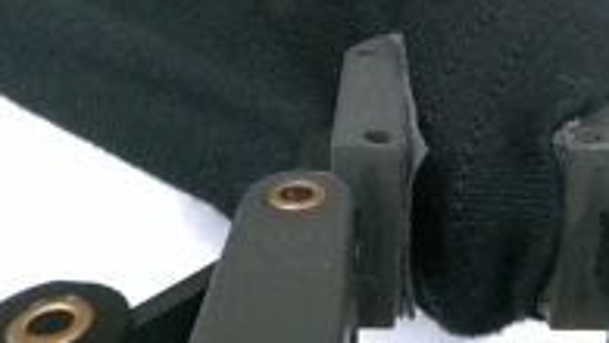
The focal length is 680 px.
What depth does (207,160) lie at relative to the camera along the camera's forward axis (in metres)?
0.136

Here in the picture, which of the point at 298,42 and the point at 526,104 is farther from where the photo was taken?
the point at 298,42

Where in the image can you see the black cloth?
(501, 35)

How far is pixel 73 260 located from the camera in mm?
145

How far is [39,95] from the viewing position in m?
0.152

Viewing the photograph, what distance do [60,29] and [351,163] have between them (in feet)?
0.319

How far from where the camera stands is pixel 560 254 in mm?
85

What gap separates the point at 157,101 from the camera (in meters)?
0.144

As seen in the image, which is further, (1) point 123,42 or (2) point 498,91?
(1) point 123,42

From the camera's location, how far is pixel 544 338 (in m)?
0.126

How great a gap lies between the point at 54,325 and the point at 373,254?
0.124 feet

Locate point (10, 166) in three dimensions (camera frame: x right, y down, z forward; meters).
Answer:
(-0.060, -0.002, 0.154)

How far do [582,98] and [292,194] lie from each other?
0.144 feet

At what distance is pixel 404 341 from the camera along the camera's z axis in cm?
13.0

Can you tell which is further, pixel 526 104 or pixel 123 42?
pixel 123 42

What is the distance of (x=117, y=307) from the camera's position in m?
0.067

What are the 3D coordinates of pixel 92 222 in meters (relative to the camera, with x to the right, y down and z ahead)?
(-0.042, 0.010, 0.148)

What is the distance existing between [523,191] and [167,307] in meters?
0.047
